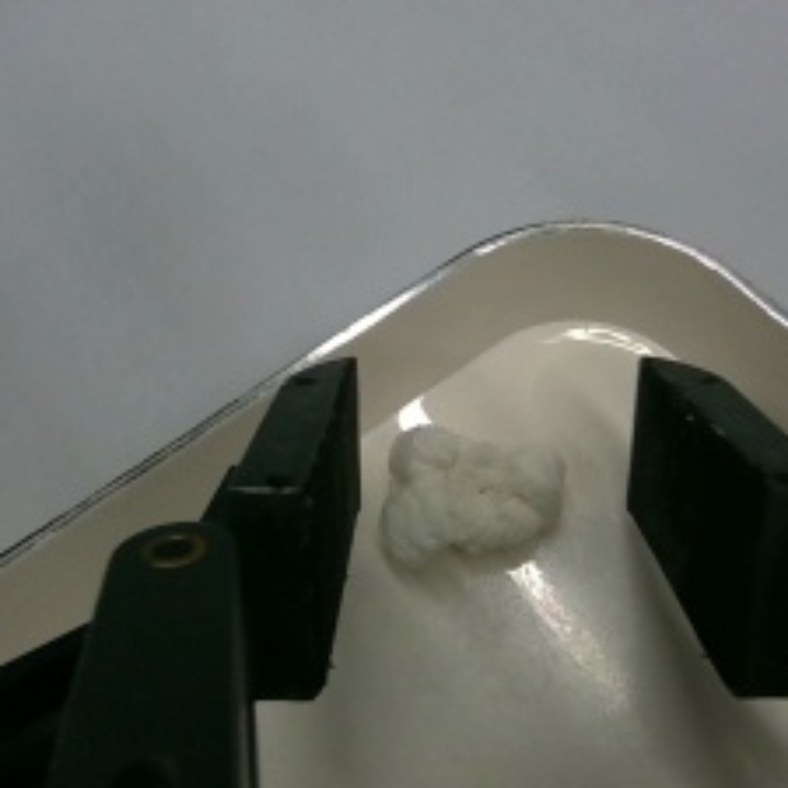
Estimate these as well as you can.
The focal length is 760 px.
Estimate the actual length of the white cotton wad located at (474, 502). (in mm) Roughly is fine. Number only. 23
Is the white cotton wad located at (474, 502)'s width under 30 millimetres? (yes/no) yes
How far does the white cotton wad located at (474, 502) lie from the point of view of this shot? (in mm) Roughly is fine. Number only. 103
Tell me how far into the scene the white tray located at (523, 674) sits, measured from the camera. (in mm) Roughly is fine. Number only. 103
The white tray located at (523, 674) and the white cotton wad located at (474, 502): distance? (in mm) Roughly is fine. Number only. 24
